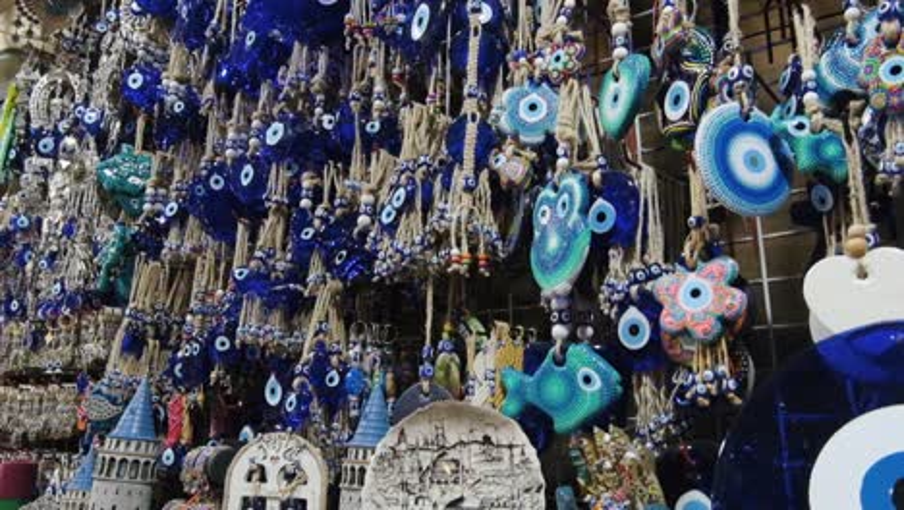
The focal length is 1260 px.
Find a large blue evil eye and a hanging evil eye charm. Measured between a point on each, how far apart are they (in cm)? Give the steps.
Large blue evil eye: at (742, 161), depth ≈ 90.0 cm
Hanging evil eye charm: at (561, 234), depth ≈ 98.6 cm
Difference across the image ≈ 13.2 cm
Depth difference = 98.6 - 90.0 = 8.6 cm
Straight-line distance = √(difference across the image² + depth difference²) = √(13.2² + 8.6²) = 15.8 cm
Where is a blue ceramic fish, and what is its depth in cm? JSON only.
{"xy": [565, 389], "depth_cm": 97.0}
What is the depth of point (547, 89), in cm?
104.9
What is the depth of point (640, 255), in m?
0.972
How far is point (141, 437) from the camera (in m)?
1.278
